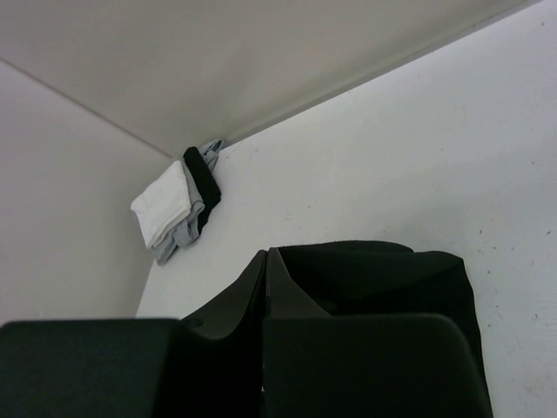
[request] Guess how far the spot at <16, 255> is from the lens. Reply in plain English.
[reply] Relative to the camera, the spot at <16, 255> sits at a depth of 675mm.
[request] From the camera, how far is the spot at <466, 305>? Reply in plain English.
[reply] From the look of it, the spot at <466, 305> is 302mm from the camera.
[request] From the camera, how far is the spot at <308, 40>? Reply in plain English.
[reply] From the lens, the spot at <308, 40> is about 528mm away.
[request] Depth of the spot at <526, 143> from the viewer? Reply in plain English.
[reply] The picture puts the spot at <526, 143> at a depth of 327mm.
